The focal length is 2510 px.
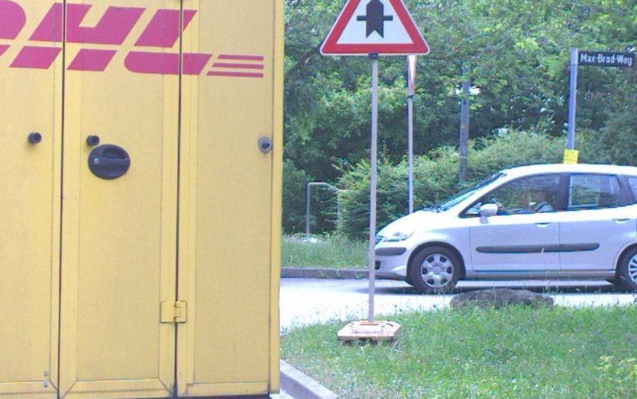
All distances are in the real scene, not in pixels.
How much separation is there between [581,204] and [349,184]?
12603mm

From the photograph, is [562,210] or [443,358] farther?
[562,210]

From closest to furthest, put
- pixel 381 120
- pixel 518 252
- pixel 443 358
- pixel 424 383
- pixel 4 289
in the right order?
pixel 4 289, pixel 424 383, pixel 443 358, pixel 518 252, pixel 381 120

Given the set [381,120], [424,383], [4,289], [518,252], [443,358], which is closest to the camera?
[4,289]

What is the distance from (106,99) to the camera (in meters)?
9.72

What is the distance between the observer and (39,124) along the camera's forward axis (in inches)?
377

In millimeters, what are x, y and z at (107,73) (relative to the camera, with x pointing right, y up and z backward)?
(-822, 486, -9740)

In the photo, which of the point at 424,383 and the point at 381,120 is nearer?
the point at 424,383

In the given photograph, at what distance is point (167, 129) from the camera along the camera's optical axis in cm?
984

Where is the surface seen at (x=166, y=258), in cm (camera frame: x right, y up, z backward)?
(-60, -23, -988)

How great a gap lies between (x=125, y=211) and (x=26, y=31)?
2.68 ft

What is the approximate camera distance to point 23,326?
956 centimetres

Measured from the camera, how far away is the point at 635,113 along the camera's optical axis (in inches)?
1704

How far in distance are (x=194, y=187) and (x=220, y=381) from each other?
78cm

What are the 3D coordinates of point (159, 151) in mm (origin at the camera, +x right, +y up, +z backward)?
(-625, 187, -9876)

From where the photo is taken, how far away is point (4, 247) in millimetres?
9540

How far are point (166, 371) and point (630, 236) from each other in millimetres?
19984

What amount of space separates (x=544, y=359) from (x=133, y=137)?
904 cm

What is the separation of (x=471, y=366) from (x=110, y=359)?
26.3ft

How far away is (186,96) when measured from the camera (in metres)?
9.89

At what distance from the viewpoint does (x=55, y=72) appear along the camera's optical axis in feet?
31.6

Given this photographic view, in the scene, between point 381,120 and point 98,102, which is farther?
point 381,120

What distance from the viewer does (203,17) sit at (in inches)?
391
